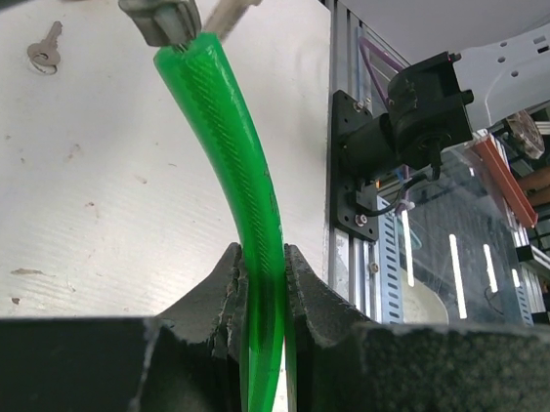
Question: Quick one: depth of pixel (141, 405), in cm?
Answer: 3.7 centimeters

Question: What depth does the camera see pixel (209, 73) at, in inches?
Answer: 2.8 inches

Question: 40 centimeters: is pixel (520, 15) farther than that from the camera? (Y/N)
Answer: Y

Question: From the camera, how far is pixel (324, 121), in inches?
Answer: 18.1 inches

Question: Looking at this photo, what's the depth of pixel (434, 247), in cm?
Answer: 52.6 centimeters

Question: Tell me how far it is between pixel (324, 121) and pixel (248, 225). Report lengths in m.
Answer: 0.383 meters

